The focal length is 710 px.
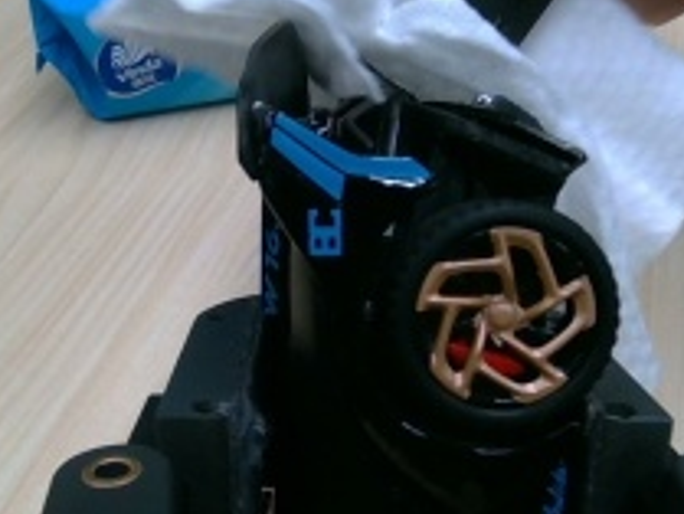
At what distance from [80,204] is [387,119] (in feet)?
0.748

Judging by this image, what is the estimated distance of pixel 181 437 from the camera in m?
0.070

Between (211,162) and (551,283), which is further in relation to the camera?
(211,162)

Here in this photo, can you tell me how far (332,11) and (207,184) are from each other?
21.1cm

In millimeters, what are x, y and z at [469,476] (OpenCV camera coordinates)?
(13, 22, 71)

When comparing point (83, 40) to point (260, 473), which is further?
point (83, 40)

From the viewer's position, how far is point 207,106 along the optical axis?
32.8 centimetres

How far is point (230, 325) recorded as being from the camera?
0.299ft

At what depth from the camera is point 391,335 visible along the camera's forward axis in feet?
0.224

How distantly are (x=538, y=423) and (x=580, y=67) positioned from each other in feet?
0.261

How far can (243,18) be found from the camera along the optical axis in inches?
3.25

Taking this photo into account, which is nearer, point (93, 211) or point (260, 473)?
point (260, 473)

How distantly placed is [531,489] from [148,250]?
0.211 metres

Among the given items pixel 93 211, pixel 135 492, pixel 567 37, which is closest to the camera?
pixel 135 492

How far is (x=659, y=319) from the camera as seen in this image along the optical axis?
226mm

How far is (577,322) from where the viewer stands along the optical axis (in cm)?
7.2

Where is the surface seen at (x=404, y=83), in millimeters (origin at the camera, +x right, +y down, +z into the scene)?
(7, -21, 87)

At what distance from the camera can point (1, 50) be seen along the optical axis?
1.242 feet

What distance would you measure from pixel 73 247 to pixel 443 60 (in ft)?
0.700

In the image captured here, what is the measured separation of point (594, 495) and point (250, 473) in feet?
0.115

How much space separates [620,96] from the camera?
0.127 meters

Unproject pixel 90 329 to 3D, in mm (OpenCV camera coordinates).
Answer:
(-85, 24, 234)

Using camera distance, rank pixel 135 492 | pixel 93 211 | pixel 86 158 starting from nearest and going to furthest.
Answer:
pixel 135 492, pixel 93 211, pixel 86 158
